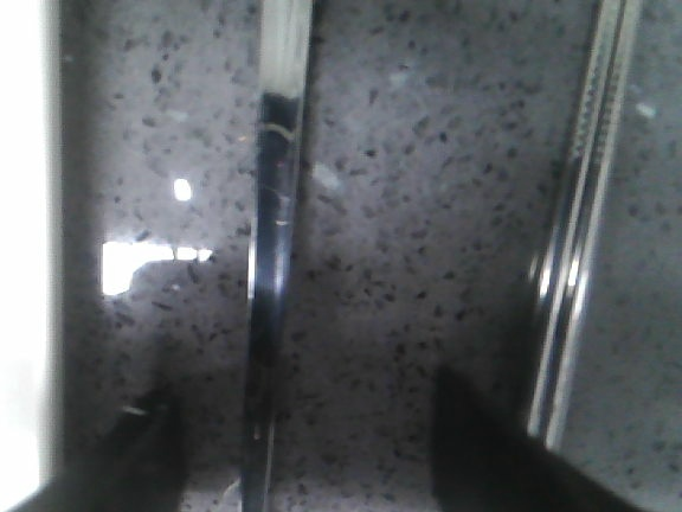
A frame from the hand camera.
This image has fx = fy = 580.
**With respect to the gripper, is the thin shiny metal shaft seen at column 567, row 260 located on the left or on the right?**
Right.

**Looking through the gripper camera, what's the vertical distance between the gripper's aim line and the thin shiny metal shaft seen at column 567, row 260?**
3.1 cm up.

**Compute the distance along the gripper's forward axis from the finger tips to the thin shiny metal shaft seen at column 567, row 260.**
1.6 cm.

